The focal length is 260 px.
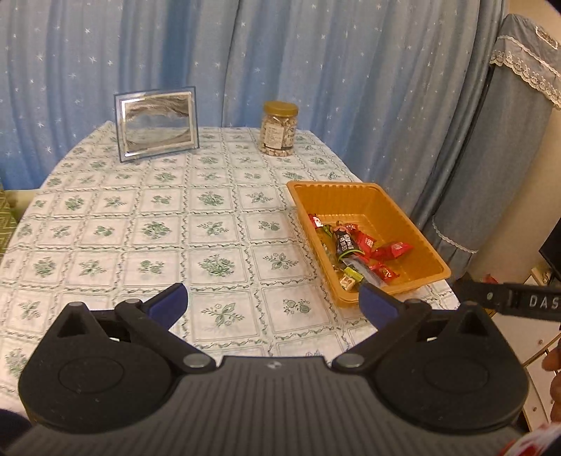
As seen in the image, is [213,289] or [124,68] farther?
[124,68]

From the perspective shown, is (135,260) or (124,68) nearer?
(135,260)

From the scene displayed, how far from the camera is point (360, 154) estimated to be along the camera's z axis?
110.8cm

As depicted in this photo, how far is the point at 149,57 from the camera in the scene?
2.226 ft

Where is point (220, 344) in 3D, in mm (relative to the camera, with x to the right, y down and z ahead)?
(-65, 150, 292)

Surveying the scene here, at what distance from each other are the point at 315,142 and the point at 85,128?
855mm

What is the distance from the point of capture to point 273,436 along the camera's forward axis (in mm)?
37

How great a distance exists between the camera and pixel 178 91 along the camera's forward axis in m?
0.592

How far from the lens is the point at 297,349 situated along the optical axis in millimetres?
301

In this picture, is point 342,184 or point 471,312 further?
point 342,184

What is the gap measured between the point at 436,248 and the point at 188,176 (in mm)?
1353

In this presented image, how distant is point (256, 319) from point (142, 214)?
292 millimetres

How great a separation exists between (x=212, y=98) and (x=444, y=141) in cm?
119.5

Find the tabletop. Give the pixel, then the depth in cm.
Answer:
(147, 225), 43.5 cm

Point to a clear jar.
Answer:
(279, 128)

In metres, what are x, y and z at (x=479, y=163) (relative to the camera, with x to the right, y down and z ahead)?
(1.010, -0.284, 0.970)

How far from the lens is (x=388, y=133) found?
3.701 ft

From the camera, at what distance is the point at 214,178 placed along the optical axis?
1.903 ft

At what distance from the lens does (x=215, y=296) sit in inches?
13.66
